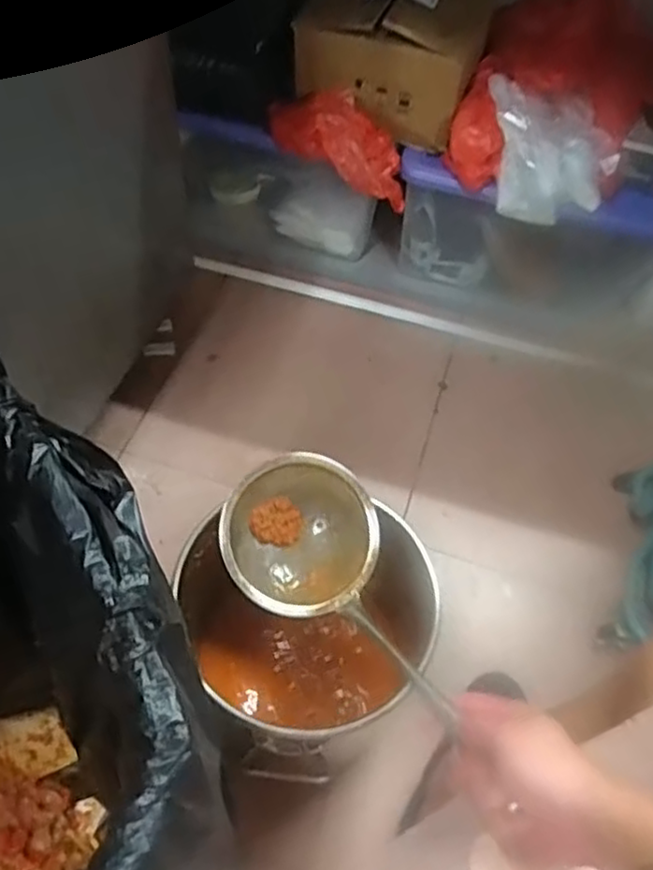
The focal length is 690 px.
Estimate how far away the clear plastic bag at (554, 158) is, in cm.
119.7
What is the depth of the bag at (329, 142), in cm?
120.2
